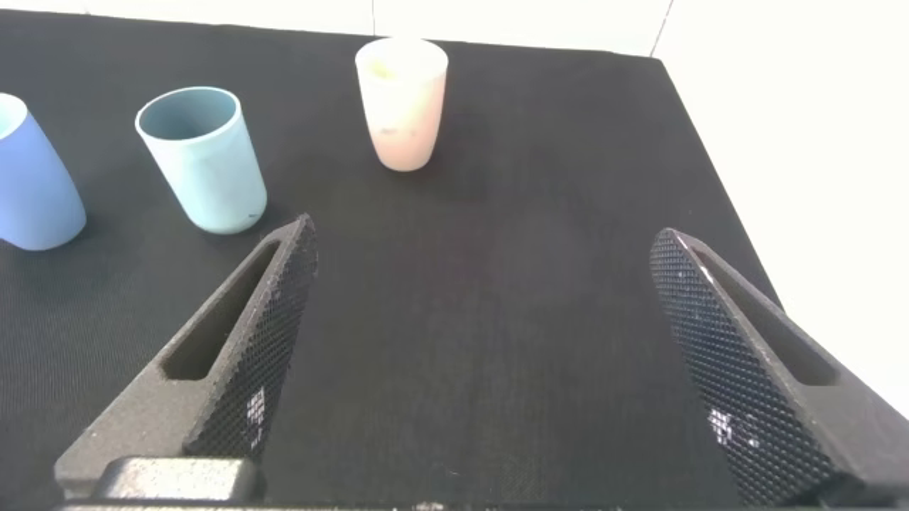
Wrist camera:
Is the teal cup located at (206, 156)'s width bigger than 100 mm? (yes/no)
no
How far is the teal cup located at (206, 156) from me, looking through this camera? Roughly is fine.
approximately 13 in
